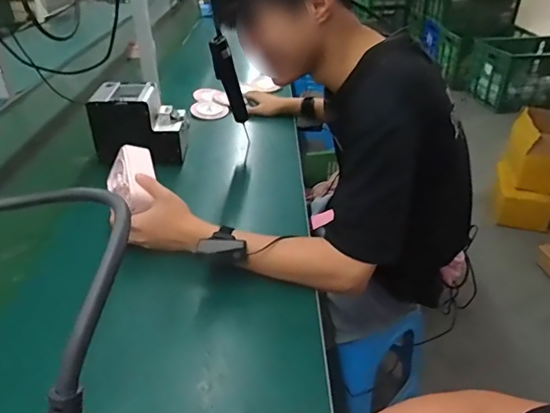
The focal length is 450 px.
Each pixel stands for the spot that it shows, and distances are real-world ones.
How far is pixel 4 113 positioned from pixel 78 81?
0.59 meters

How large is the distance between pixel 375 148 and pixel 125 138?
53.5 centimetres

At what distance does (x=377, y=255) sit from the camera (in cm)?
77.6

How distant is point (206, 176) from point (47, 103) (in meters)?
0.54

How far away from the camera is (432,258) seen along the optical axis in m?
0.90

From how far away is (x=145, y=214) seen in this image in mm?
699

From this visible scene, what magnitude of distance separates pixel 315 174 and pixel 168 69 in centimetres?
86.9

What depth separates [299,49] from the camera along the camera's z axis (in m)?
0.70

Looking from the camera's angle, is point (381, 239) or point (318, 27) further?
point (381, 239)

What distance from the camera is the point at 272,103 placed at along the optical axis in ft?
3.91

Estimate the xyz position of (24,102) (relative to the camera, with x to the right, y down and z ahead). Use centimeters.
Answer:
(-77.0, -32.0, 137.8)

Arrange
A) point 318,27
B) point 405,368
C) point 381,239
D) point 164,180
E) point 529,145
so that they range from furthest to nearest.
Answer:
point 529,145
point 405,368
point 164,180
point 381,239
point 318,27

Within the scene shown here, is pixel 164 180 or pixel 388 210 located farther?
pixel 164 180

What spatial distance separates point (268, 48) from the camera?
70.2 cm

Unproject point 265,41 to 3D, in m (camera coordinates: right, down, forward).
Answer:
(-0.014, -0.255, 0.694)

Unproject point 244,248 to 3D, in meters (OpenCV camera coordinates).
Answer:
(-0.044, 0.061, 0.642)

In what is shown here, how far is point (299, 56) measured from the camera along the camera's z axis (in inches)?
27.83

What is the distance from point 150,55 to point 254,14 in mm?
706

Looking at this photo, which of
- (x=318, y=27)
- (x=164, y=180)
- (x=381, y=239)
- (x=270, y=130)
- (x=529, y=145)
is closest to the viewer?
(x=318, y=27)

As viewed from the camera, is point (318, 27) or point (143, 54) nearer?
point (318, 27)

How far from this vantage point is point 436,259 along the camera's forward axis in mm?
907

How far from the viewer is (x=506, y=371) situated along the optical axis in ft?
4.43
